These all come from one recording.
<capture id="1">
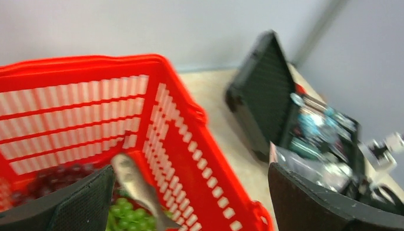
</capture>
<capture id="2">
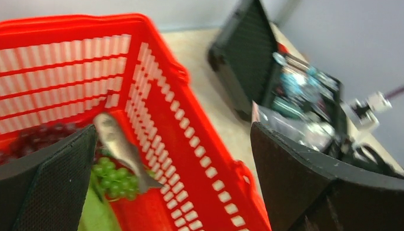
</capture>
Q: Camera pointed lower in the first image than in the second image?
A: no
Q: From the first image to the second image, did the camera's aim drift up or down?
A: down
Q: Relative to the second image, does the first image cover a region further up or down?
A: up
